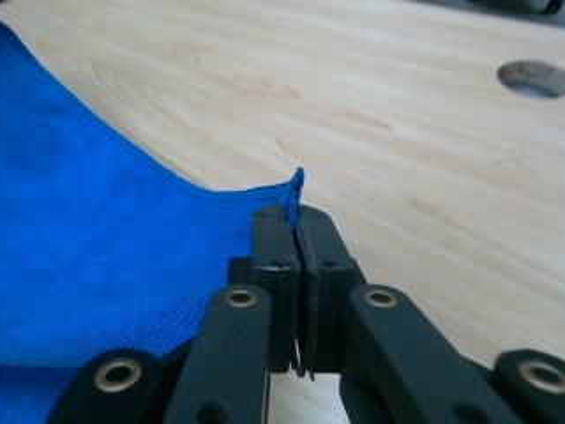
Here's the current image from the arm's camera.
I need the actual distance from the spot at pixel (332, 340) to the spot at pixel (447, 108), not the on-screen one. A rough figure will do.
The straight-line distance between the spot at pixel (332, 340) and the spot at pixel (447, 108) is 24 centimetres.
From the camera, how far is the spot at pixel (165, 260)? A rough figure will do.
The camera sees the spot at pixel (165, 260) at a depth of 19 centimetres.
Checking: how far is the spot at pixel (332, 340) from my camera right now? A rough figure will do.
The picture puts the spot at pixel (332, 340) at a depth of 8 centimetres.
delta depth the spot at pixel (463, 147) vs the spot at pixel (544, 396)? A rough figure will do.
Seen from the camera, the spot at pixel (463, 147) lies further off than the spot at pixel (544, 396) by about 19 centimetres.
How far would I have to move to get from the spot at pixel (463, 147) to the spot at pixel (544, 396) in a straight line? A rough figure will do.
A string stretched from the spot at pixel (463, 147) to the spot at pixel (544, 396) would measure 21 centimetres.
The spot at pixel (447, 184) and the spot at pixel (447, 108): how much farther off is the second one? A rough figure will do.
The depth of the spot at pixel (447, 108) minus the depth of the spot at pixel (447, 184) comes out to 4 centimetres.
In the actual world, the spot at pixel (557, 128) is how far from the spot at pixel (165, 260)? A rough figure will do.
A string stretched from the spot at pixel (557, 128) to the spot at pixel (165, 260) would measure 25 centimetres.
